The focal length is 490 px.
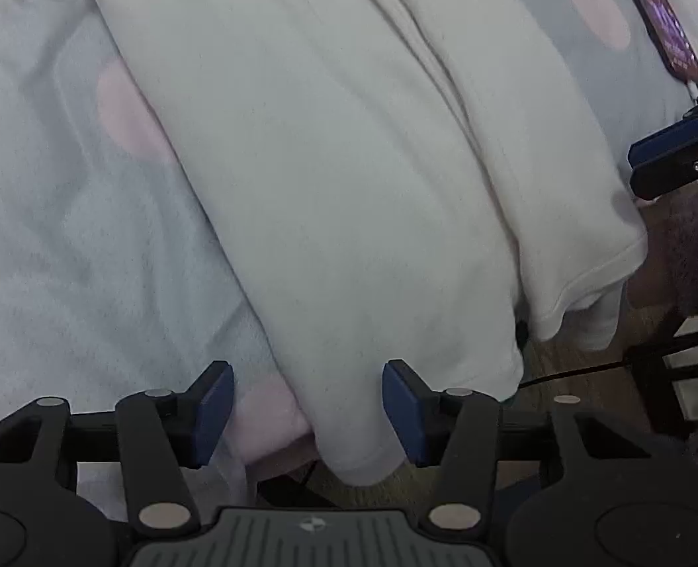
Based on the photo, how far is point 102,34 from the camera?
0.566ft

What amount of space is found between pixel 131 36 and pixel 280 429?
16.9cm

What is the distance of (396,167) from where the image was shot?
20.4cm

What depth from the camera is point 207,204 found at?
17.0 centimetres

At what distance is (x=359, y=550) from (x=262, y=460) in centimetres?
12.1

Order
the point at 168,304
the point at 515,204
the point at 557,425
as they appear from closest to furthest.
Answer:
the point at 557,425
the point at 168,304
the point at 515,204

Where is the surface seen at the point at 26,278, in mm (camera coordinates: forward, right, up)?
(145, -112, 0)

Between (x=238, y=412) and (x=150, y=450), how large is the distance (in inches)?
3.50

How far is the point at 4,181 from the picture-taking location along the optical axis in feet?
0.488

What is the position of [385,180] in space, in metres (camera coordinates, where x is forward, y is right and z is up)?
(0.200, 0.015, 0.042)

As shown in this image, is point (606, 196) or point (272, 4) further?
point (606, 196)

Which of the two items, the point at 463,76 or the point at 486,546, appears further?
the point at 463,76

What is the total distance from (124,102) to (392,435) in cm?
16.7

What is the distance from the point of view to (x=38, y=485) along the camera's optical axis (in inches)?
2.33

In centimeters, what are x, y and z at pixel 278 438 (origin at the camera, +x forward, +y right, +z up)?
(16.9, -2.4, -5.6)

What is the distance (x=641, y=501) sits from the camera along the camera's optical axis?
2.33 inches

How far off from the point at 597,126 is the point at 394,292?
0.171m

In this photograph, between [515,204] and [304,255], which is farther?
[515,204]

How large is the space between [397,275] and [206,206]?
0.078 metres

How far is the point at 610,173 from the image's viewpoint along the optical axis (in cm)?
25.0

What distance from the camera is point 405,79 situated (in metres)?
0.217

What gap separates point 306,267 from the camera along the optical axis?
18.1 centimetres

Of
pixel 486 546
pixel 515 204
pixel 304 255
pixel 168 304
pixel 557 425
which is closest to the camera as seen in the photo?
pixel 486 546
